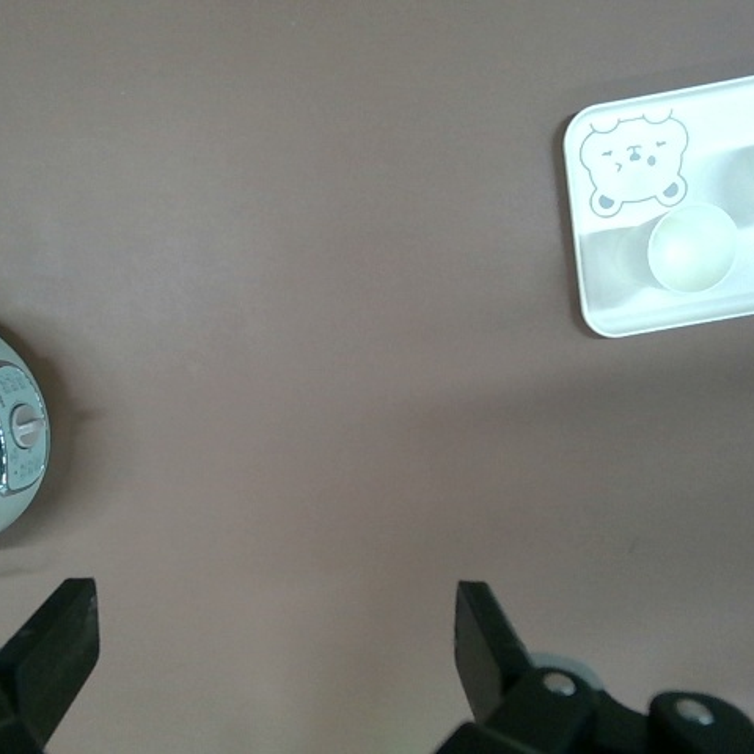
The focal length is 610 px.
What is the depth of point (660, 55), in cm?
57.0
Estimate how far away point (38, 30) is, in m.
0.581
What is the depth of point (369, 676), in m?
0.671
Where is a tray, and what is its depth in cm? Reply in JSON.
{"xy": [706, 137], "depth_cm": 57.7}
